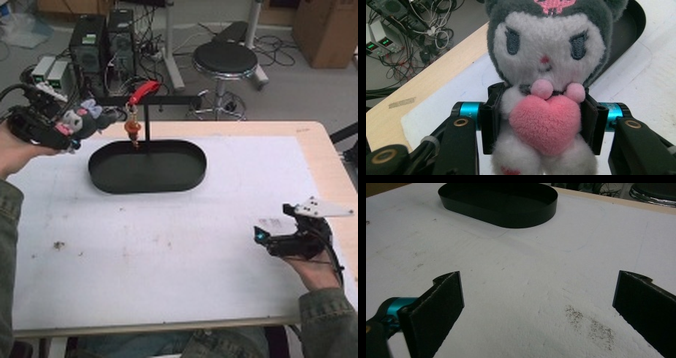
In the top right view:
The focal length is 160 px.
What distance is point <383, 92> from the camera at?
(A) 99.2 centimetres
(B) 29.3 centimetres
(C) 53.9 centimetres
(A) 99.2 centimetres
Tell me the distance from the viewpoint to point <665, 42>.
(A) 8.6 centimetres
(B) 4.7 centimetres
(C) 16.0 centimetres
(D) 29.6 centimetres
(D) 29.6 centimetres
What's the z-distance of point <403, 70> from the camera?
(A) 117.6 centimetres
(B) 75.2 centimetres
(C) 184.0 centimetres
(A) 117.6 centimetres
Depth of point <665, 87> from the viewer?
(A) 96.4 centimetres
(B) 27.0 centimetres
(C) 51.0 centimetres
(B) 27.0 centimetres
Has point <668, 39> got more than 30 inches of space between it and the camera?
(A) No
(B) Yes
(A) No
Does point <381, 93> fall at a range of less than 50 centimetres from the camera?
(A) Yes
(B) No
(B) No
